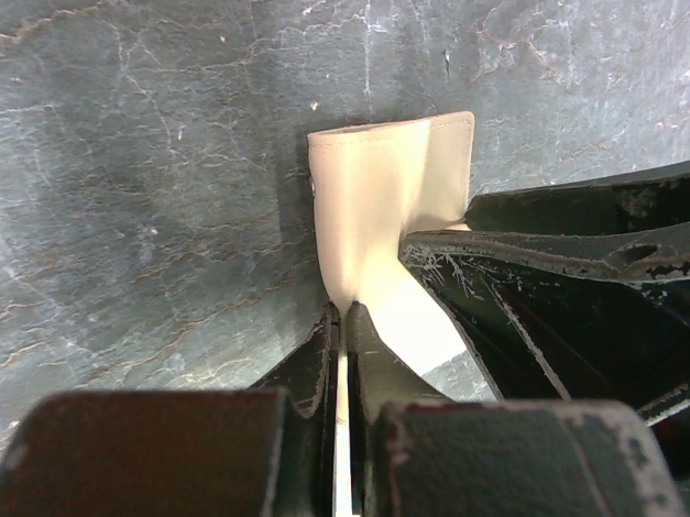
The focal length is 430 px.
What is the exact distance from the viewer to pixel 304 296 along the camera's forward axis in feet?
0.513

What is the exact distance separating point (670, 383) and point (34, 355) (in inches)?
5.79

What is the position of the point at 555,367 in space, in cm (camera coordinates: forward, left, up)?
(10.8, -5.3, -2.8)

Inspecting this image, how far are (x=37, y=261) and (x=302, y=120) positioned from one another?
0.273 ft

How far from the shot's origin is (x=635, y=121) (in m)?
0.286

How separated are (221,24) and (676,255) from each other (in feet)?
0.394

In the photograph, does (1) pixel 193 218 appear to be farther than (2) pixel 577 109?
No

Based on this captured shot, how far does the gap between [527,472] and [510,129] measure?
0.664 feet

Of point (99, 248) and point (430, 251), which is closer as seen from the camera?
point (99, 248)

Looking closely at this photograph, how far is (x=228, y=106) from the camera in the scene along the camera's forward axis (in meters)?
0.124

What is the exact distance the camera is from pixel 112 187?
11.2cm

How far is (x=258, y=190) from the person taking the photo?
136 millimetres

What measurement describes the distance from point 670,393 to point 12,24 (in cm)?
15.6

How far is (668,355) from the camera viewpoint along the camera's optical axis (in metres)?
0.086

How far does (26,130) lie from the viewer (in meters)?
0.099

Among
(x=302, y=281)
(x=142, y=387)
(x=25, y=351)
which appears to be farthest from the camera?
(x=302, y=281)

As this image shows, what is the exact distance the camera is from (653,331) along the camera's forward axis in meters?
0.086

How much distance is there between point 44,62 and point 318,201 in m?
0.075

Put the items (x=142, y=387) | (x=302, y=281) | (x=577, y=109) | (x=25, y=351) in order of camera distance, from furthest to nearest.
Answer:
(x=577, y=109), (x=302, y=281), (x=142, y=387), (x=25, y=351)

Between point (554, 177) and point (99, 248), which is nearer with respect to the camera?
point (99, 248)

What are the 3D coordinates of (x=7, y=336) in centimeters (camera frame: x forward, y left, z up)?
(10.6, 8.3, -1.9)

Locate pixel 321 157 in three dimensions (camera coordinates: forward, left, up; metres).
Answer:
(0.126, 0.007, 0.029)

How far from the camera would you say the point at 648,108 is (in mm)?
293
